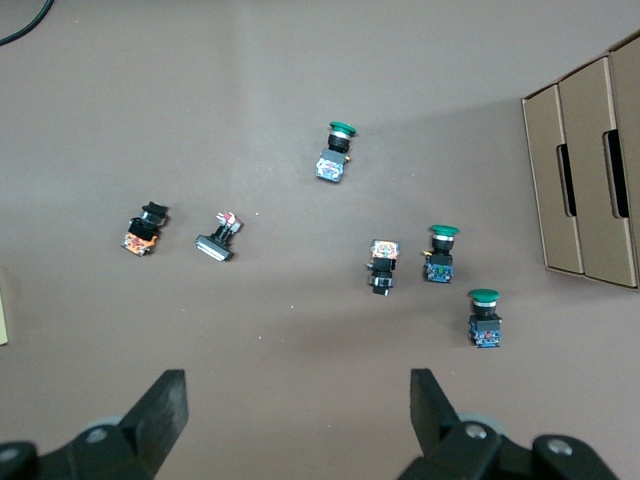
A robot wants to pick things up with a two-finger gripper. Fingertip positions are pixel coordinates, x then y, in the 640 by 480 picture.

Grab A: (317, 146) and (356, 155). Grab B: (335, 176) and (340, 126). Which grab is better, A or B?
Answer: A

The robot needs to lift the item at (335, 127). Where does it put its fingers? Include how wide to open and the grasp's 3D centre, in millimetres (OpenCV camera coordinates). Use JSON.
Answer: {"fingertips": [[316, 147], [357, 160]], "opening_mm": 60, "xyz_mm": [20, -123, 545]}

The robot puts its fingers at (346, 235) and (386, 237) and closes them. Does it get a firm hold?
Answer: No

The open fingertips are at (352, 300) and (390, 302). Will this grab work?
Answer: No

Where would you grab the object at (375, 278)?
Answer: [[363, 266], [403, 269]]

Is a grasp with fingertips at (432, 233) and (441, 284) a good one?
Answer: No

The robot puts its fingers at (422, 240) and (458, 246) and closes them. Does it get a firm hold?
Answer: Yes

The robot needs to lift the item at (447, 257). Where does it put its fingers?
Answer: [[419, 251], [456, 255]]

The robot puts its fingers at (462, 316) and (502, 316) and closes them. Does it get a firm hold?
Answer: Yes

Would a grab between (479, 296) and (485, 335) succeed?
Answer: No

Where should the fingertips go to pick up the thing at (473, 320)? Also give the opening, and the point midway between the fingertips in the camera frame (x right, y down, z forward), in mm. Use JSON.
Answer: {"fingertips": [[462, 317], [502, 315]], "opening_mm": 58, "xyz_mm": [230, 108, 555]}

